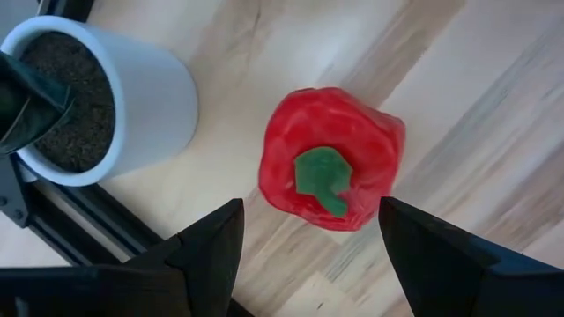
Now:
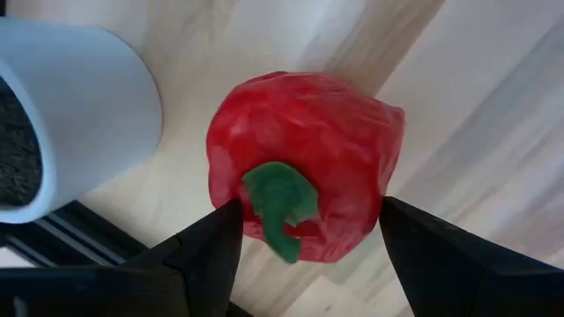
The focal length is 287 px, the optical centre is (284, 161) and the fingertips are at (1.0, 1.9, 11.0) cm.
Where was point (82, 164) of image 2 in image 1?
[138, 142]
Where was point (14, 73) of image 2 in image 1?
[115, 67]
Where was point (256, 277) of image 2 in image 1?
[257, 271]
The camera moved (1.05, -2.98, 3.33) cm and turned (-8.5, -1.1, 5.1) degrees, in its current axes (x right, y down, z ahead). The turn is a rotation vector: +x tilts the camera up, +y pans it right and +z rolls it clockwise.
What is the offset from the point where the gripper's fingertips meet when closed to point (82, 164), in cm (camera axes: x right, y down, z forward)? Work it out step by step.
In image 1: (138, 142)
Lens distortion: small
With the camera's turn undone = (138, 142) rotated by (8.5, 1.1, -5.1) degrees = (139, 112)
Disparity in x = 139 - 82 = 57 px
Pixels from centre = 139 - 284 = -145 px
Depth = (focal length * move right - pixels from centre * move ahead) / disparity = (287 * 1.05 - (-145) * 3.33) / 57 = (301.35 - (-482.85)) / 57 = 784.2 / 57 = 13.8 cm
Right of the camera ≈ -9.9 cm
Down from the camera ≈ 0.1 cm
Offset = (right, down, depth) - fingertips = (-9.9, 0.1, 13.8) - (1.0, 1.9, 11.0) = (-10.9, -1.8, 2.8) cm
Between the fingers? no
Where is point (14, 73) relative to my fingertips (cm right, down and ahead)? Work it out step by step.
In image 1: (115, 67)
Lens distortion: small
With the camera's turn undone = (115, 67) rotated by (8.5, 1.1, -5.1) degrees = (103, 35)
Disparity in x = 103 - 14 = 89 px
Pixels from centre = 103 - 284 = -181 px
Depth = (focal length * move right - pixels from centre * move ahead) / disparity = (287 * 1.05 - (-181) * 3.33) / 89 = (301.35 - (-602.73)) / 89 = 904.08 / 89 = 10.2 cm
Right of the camera = (x - centre x) * depth / focal length = (14 - 284) * 10.2 / 287 = -9.6 cm
Down from the camera = (y - centre y) * depth / focal length = (73 - 161) * 10.2 / 287 = -3.1 cm
Offset = (right, down, depth) - fingertips = (-9.6, -3.1, 10.2) - (1.0, 1.9, 11.0) = (-10.6, -5.0, -0.8) cm
Between the fingers? no
